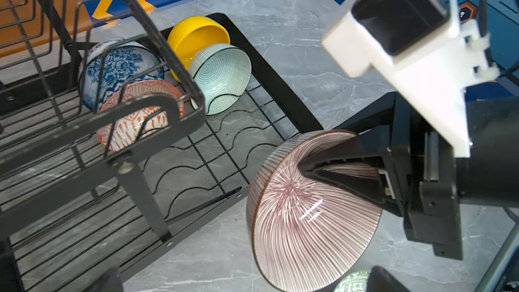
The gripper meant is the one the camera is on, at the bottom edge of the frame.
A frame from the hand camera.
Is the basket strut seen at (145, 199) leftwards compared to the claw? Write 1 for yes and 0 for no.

1

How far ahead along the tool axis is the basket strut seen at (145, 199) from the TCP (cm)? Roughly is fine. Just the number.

8

